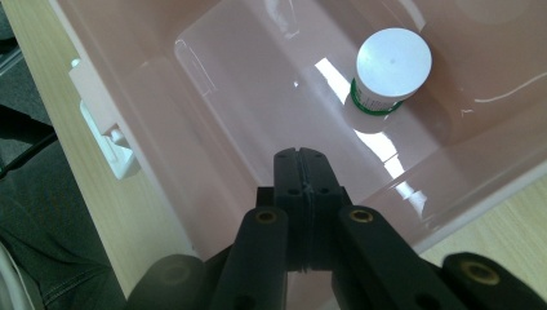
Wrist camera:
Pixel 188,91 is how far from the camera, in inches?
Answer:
9.2 in
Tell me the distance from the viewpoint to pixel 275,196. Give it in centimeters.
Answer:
8.3 cm
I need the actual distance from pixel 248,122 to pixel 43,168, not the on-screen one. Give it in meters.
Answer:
0.298 m
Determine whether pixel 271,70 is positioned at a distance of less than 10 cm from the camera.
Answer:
nope
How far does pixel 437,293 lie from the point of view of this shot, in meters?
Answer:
0.049 m
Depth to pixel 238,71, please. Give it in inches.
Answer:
9.2 in
